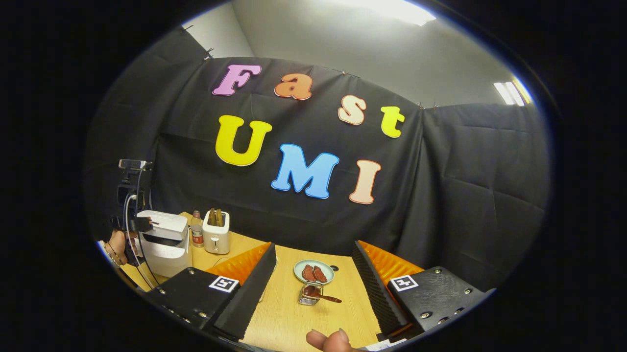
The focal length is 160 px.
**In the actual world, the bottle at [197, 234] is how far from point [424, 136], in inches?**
61.1

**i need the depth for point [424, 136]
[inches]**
36.0

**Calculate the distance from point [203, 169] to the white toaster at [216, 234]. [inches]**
18.7

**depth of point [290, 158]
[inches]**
33.8

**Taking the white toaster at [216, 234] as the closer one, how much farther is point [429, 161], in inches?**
12.7

